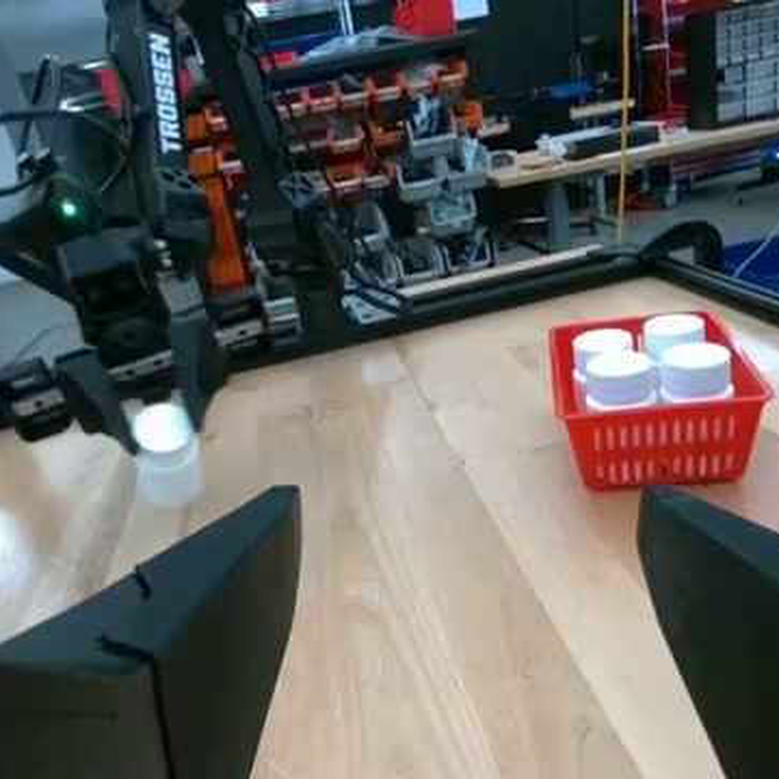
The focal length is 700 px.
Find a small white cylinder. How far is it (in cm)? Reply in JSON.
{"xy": [163, 429], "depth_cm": 42.0}
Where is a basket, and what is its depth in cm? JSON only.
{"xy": [663, 444], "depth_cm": 39.2}
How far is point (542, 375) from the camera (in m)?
0.59
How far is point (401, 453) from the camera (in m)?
0.51
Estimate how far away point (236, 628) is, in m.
0.08
